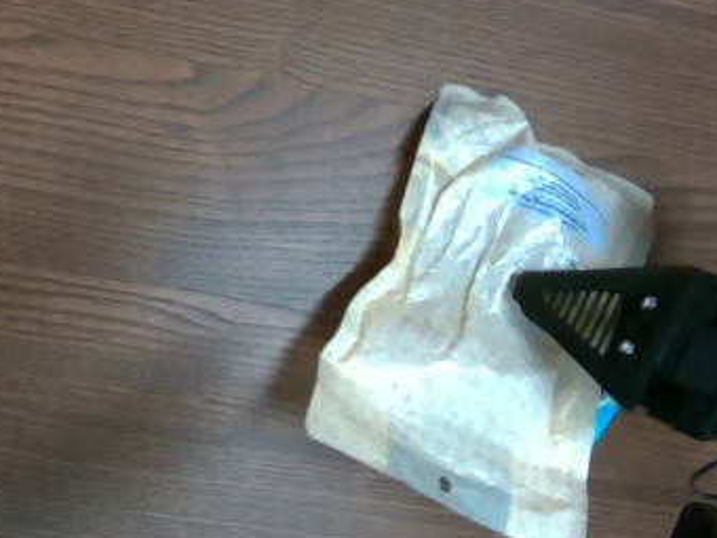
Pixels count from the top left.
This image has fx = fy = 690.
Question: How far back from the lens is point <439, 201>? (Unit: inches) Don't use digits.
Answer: Fifteen inches

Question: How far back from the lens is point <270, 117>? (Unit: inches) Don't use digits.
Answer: Fifteen inches

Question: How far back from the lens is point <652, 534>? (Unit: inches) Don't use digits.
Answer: Seventeen inches

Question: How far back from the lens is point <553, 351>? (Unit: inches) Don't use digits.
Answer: Fourteen inches

